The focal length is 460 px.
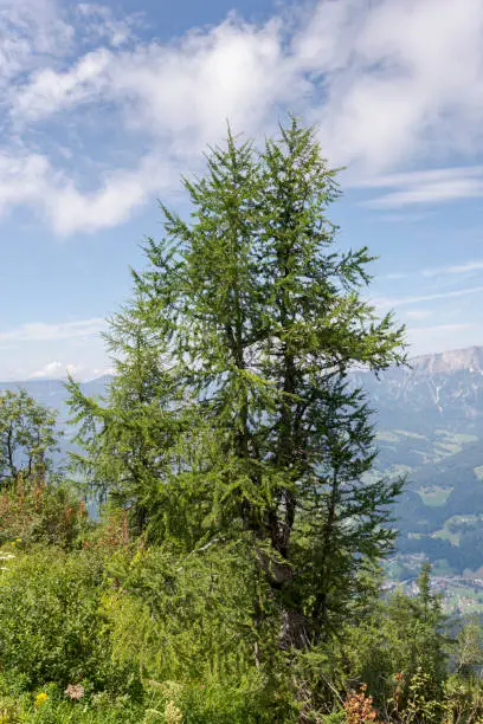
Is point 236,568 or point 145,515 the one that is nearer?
point 236,568

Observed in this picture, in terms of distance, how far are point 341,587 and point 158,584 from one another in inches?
152

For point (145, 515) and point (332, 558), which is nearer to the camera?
point (332, 558)

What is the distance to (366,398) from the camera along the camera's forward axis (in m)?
10.3

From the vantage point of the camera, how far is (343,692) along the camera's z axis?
11078 millimetres

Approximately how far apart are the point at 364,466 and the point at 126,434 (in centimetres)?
456

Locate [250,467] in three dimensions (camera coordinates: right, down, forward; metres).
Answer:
(0.15, 1.85, 8.05)

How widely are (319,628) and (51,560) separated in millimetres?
7475

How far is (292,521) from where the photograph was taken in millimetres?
9359

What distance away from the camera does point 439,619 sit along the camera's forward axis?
33312 millimetres

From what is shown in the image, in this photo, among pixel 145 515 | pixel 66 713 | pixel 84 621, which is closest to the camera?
pixel 66 713

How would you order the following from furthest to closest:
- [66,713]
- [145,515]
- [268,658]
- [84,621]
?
[145,515] > [268,658] > [84,621] > [66,713]

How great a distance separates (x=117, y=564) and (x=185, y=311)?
432 cm

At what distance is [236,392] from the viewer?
7.93 m

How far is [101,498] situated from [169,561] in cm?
716

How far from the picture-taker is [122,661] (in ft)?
23.1

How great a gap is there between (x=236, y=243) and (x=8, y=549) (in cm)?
1108

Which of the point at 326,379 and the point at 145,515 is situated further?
the point at 145,515

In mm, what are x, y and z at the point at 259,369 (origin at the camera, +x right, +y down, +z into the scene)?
(345, 145, 8695)

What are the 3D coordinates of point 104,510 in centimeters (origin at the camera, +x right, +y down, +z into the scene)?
(-412, 448, 1393)

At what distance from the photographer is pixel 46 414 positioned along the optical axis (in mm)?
32219

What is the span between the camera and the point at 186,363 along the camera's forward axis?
27.5ft

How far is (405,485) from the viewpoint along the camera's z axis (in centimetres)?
975
